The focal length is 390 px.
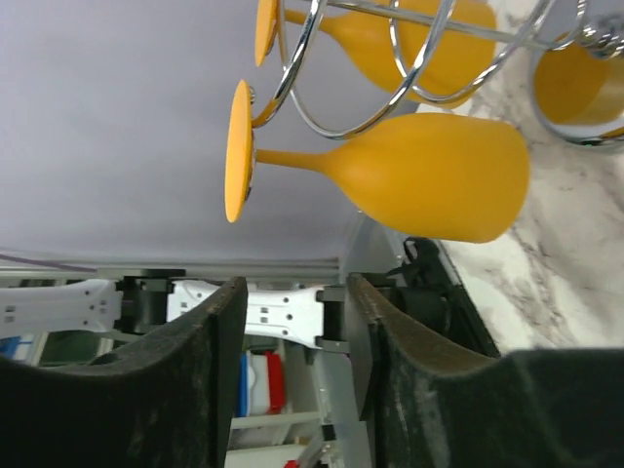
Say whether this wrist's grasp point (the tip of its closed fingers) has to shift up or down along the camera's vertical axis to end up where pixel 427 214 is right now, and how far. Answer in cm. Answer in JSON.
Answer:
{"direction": "up", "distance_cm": 3.1}

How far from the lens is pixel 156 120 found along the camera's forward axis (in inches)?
20.47

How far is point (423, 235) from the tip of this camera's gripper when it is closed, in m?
0.122

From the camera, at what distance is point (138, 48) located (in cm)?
45.2

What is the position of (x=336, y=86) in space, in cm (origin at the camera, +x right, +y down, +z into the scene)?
(3.2, -20.8, 53.3)

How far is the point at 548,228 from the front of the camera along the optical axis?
32.0 cm

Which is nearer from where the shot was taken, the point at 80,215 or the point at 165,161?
the point at 165,161

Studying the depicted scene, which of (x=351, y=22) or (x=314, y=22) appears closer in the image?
(x=314, y=22)

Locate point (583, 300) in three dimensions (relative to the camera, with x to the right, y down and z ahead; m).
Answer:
(0.205, 0.049, 0.288)

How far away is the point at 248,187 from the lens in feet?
0.599

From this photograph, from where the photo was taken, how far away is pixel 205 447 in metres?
0.091

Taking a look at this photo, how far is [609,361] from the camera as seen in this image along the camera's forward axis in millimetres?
34

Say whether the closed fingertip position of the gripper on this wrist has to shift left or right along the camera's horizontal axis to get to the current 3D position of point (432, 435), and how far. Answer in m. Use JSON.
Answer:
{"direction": "right", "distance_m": 0.025}

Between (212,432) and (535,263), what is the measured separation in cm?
32.1

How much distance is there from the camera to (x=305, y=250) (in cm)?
76.9

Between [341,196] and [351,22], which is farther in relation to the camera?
[341,196]

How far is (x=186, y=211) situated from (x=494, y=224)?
1.719 feet

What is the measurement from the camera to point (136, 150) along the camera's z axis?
0.547 meters

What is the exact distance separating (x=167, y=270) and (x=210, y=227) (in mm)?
214

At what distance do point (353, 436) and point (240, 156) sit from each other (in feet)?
2.133

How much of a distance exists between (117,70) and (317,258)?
1.583 ft

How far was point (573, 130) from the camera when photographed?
28.3 cm

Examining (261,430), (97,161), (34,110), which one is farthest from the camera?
(261,430)

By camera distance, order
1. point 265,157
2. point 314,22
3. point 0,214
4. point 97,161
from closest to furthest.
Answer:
point 314,22, point 265,157, point 97,161, point 0,214

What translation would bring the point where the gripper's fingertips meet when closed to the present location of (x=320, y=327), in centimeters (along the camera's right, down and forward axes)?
(1.3, 7.4, 24.0)

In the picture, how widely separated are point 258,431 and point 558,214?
2163 millimetres

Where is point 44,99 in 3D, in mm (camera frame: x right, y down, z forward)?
(-338, -170, 475)
